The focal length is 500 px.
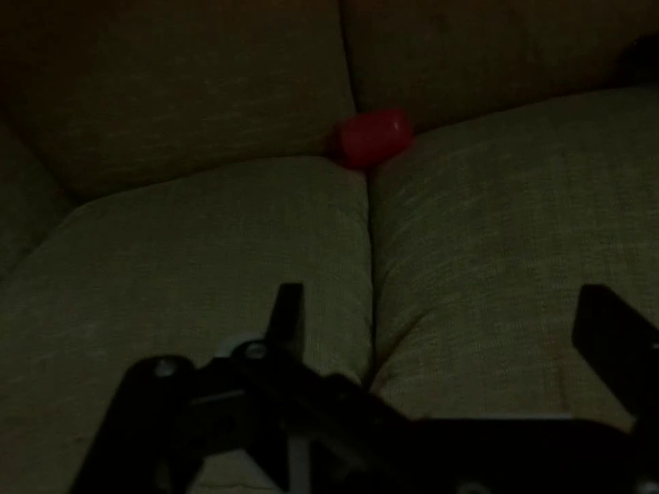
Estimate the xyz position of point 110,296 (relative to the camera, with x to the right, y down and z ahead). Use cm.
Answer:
(-29.2, 6.6, 68.0)

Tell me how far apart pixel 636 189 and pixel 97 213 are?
2.517ft

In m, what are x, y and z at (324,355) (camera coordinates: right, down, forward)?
(-0.005, 0.122, 0.566)

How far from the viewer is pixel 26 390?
63.2 centimetres

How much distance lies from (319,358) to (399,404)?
0.100m

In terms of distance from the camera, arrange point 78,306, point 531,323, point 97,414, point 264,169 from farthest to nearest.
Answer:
point 264,169 > point 78,306 > point 97,414 > point 531,323

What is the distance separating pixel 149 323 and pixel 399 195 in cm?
36.0

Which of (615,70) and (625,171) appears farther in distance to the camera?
(615,70)

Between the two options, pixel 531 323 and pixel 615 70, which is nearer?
pixel 531 323

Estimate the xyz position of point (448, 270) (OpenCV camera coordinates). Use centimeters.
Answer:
(13.8, 2.8, 58.0)

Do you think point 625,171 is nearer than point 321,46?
Yes

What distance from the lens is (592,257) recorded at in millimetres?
515

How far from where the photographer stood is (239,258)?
665mm

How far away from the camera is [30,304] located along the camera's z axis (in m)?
0.701

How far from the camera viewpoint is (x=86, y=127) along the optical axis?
78.3 centimetres

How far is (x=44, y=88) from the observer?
2.453ft

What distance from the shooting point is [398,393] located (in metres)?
0.541

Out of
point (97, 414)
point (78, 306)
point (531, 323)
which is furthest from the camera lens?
point (78, 306)

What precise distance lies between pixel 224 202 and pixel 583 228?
47.8 cm

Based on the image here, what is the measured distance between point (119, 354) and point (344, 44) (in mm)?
491

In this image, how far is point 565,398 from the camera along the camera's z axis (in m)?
0.477

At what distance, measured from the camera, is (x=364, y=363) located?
0.586m

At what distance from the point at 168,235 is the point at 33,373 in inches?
9.48
